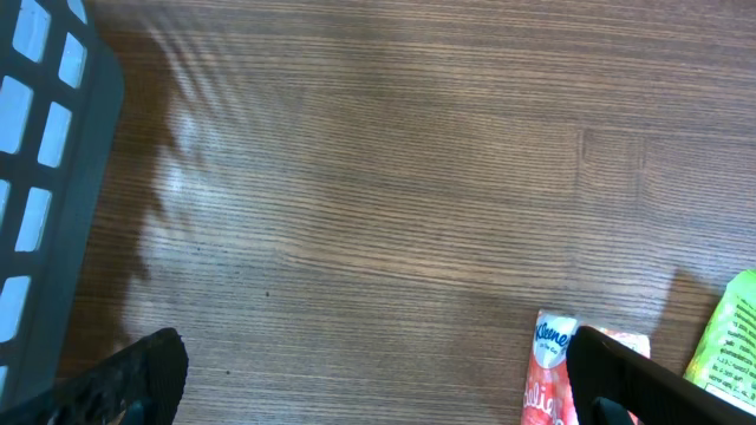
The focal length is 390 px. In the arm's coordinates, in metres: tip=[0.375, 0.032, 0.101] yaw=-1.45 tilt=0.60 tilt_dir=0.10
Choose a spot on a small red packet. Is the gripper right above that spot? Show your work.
Small red packet: pixel (547, 401)
Going straight down, the gripper lands at: (376, 306)
Error right in the image ≈ 0.079 m
Error up in the image ≈ -0.041 m
Image right, in the arm's axes = (cos(yaw), sin(yaw)) = (cos(-1.45), sin(-1.45)) = (0.121, -0.993)
Image up, in the arm's axes = (-sin(yaw), cos(yaw)) = (0.993, 0.121)
Move = error right × image right + error up × image up = 0.079 × (0.121, -0.993) + (-0.041) × (0.993, 0.121) = (-0.031, -0.083) m
Target = tip + move = (0.375, 0.032) + (-0.031, -0.083) = (0.344, -0.051) m
Distance to move = √((-0.031)² + (-0.083)²) = 0.089 m
Lined up (within 0.02 m)? 0.089 ≥ 0.02, so no
